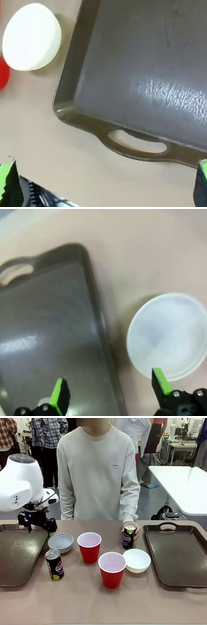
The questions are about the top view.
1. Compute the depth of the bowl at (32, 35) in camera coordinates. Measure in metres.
Approximately 0.513 m.
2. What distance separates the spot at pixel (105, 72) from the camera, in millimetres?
The depth is 471 mm.
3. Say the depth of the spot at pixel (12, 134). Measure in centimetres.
Roughly 55.8 cm.
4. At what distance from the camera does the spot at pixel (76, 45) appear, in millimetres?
It's roughly 483 mm from the lens.
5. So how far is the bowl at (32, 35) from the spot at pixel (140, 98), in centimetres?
Approximately 21.0 cm.
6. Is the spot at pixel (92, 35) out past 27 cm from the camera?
yes
